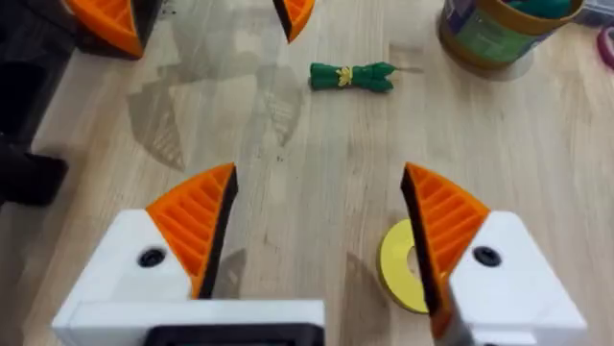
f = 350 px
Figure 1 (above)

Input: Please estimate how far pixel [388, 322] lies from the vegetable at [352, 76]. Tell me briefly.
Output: About 264 millimeters, straight-line.
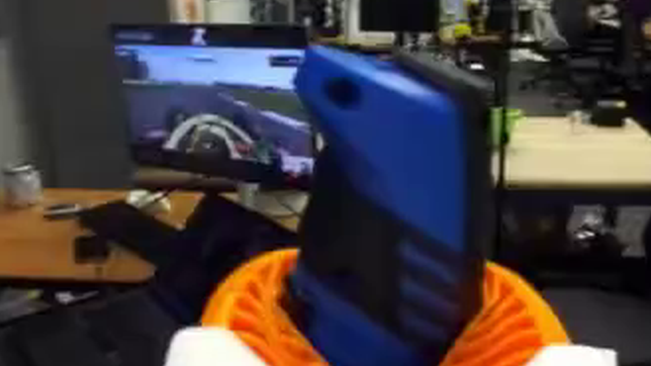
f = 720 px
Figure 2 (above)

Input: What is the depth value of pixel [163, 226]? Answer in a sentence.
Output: It's about 1793 millimeters away.
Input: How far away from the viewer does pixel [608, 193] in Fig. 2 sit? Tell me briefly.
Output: 2228 millimeters or so.
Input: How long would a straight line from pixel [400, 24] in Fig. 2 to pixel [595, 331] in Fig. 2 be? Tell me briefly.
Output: Straight line: 3967 millimeters.
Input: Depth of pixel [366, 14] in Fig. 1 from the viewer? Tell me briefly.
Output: Depth: 476 millimeters.
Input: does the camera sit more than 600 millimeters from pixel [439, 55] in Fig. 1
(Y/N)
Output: N
